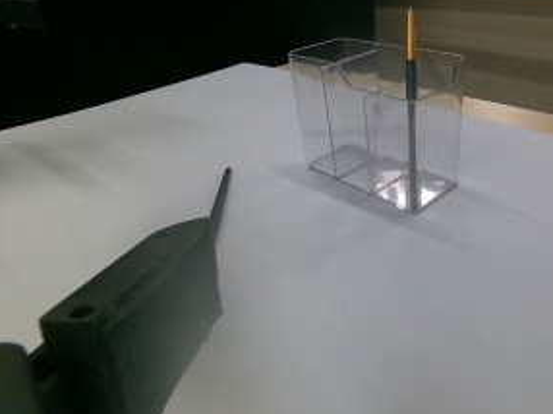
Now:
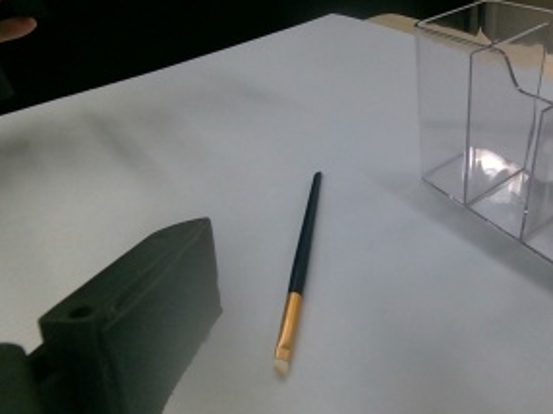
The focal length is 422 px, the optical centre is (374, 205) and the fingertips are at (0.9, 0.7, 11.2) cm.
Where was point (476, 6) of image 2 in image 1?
[332, 44]
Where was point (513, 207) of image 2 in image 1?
[368, 175]
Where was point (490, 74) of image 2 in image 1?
[335, 81]
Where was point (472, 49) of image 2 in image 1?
[322, 66]
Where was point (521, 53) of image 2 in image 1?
[360, 79]
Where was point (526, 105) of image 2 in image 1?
[359, 99]
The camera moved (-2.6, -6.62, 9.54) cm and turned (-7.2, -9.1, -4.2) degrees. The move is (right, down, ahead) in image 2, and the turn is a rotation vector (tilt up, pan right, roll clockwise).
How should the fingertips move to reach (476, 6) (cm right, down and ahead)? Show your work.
Same point in image 1: (332, 44)
Lens distortion: small
With the camera's turn undone = (332, 44) rotated by (7.2, 9.1, 4.2) degrees = (413, -20)
Shift in x = 413 − 476 = -63 px
Pixels from centre = 413 − 374 = 39 px
Depth = (focal length × move right − pixels from centre × move ahead) ÷ shift = (422 × (-2.6) − 39 × 9.54) ÷ (-63) = (-1097.2 − 372.06) ÷ (-63) = -1469.26 ÷ (-63) = 23.3 cm
Right of the camera = (x − centre x) × depth ÷ focal length = (476 − 374) × 23.3 ÷ 422 = 5.6 cm
Down from the camera = (y − centre y) × depth ÷ focal length = (6 − 205) × 23.3 ÷ 422 = -11.0 cm
Offset = (right, down, depth) − fingertips = (5.6, -11.0, 23.3) − (0.9, 0.7, 11.2) = (4.7, -11.7, 12.1) cm
Between the fingers? no
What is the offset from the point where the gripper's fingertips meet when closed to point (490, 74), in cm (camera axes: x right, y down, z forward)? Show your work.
Same point in image 1: (335, 81)
Lens distortion: small
With the camera's turn undone = (335, 81) rotated by (7.2, 9.1, 4.2) degrees = (414, 21)
Shift in x = 414 − 490 = -76 px
Pixels from centre = 414 − 374 = 40 px
Depth = (focal length × move right − pixels from centre × move ahead) ÷ shift = (422 × (-2.6) − 40 × 9.54) ÷ (-76) = (-1097.2 − 381.6) ÷ (-76) = -1478.8 ÷ (-76) = 19.5 cm
Right of the camera = (x − centre x) × depth ÷ focal length = (490 − 374) × 19.5 ÷ 422 = 5.4 cm
Down from the camera = (y − centre y) × depth ÷ focal length = (74 − 205) × 19.5 ÷ 422 = -6.1 cm
Offset = (right, down, depth) − fingertips = (5.4, -6.1, 19.5) − (0.9, 0.7, 11.2) = (4.5, -6.8, 8.3) cm
Between the fingers? no
